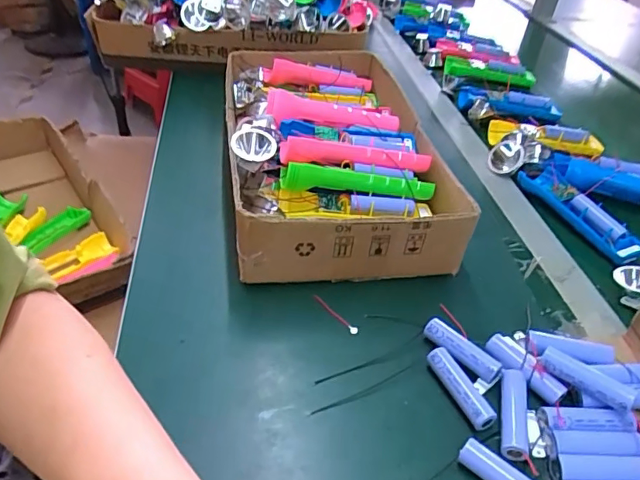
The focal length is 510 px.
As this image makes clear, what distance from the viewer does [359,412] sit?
0.38m

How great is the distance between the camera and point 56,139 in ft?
2.87

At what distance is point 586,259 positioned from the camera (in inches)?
21.33

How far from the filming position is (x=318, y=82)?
714mm

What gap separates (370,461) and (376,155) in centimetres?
29.5

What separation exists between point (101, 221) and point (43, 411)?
56.5 centimetres

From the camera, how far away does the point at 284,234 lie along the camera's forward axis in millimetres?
425

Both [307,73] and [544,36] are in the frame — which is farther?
[544,36]

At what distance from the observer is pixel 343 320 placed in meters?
0.44

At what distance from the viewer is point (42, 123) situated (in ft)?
2.91

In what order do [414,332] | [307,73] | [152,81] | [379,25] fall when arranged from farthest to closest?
[152,81] → [379,25] → [307,73] → [414,332]

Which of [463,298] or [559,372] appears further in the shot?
[463,298]

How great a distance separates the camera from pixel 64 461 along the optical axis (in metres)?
0.23

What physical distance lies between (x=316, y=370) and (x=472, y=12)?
5.249ft

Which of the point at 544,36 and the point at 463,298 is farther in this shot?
the point at 544,36

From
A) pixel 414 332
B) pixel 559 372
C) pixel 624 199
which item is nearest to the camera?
pixel 559 372

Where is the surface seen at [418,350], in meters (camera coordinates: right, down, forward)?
(0.081, 0.091, 0.421)

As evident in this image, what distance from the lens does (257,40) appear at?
0.80 meters

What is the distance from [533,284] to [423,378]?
0.548 feet

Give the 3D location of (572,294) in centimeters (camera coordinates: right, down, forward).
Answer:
(24.0, 5.2, 48.7)

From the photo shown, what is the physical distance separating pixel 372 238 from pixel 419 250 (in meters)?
0.05

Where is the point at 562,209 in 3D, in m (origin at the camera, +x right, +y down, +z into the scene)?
(0.271, -0.034, 0.572)

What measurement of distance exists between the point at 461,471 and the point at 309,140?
325 mm
